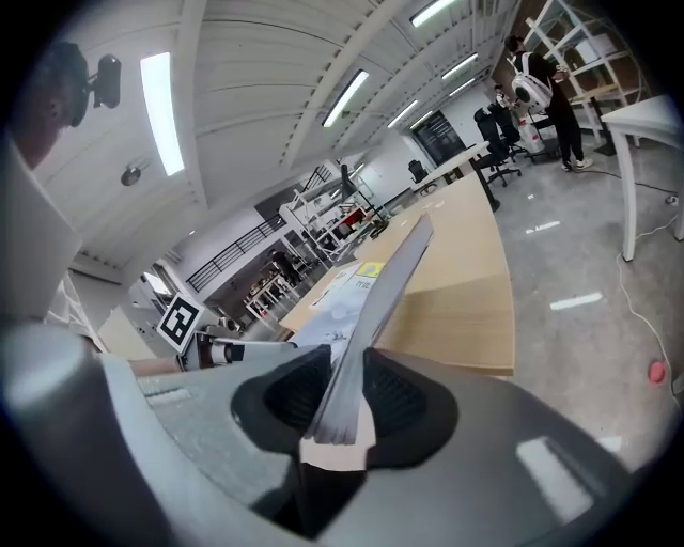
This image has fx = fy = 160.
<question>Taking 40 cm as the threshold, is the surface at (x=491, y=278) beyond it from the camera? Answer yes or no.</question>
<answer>no</answer>
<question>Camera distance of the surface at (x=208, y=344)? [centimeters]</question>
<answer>Looks like 15.8 cm.</answer>
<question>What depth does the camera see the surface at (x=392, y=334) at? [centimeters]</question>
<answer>Maybe 26.9 cm.</answer>
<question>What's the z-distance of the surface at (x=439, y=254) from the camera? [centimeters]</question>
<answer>Estimated at 34.9 cm.</answer>
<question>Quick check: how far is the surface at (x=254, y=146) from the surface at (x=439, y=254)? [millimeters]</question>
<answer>Roughly 3104 mm.</answer>
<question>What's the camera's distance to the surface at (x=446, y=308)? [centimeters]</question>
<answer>I'd estimate 22.8 cm.</answer>
